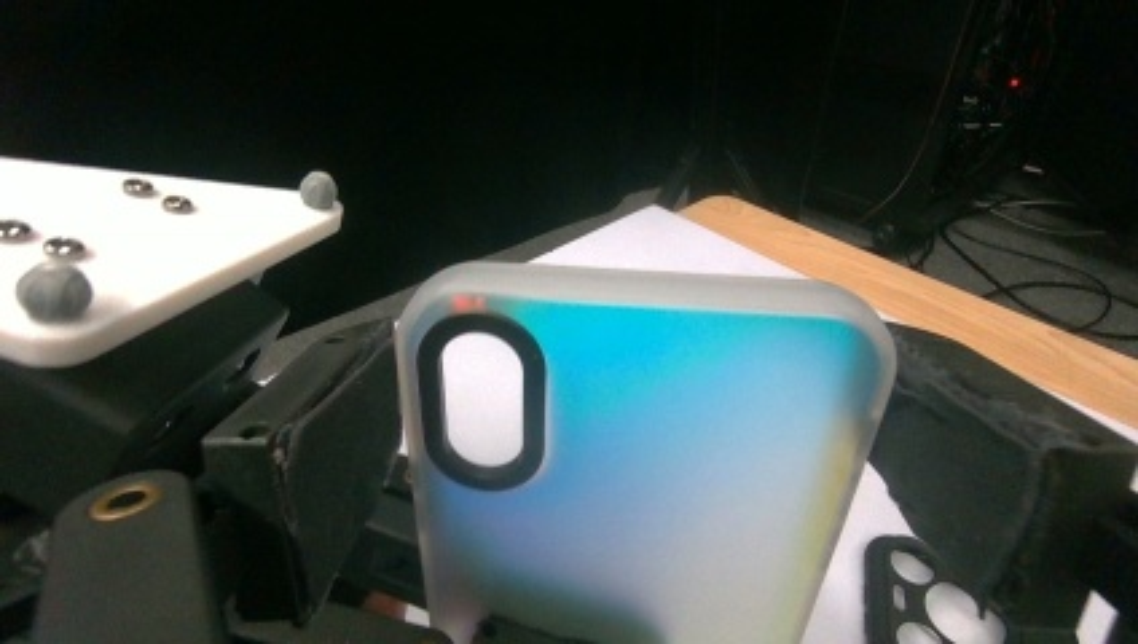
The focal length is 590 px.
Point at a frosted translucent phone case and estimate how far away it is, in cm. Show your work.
Pixel: (650, 529)
Edges: (409, 453), (865, 453)
Span in the image = 865 - 409 = 456 px
Real span ≈ 6.2 cm
Distance = focal length · real span / span in the image = 590 · 6.2 / 456 = 8.0 cm
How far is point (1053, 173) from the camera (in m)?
1.592
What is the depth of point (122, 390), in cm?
10.0
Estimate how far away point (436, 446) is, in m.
0.080
